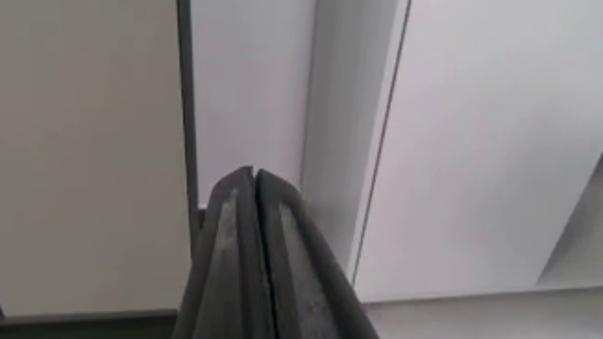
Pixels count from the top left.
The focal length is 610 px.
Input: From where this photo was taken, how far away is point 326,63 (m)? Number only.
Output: 0.716
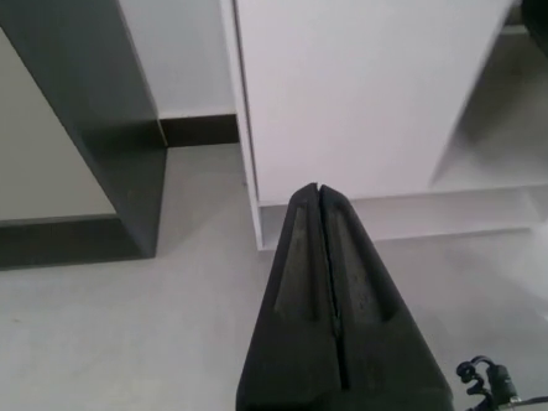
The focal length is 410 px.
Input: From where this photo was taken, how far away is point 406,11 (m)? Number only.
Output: 0.331
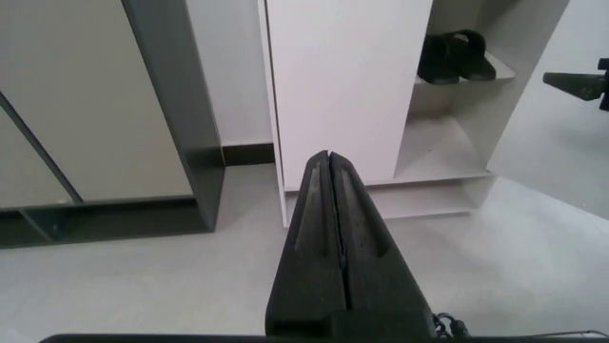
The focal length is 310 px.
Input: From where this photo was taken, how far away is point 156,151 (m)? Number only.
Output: 0.537
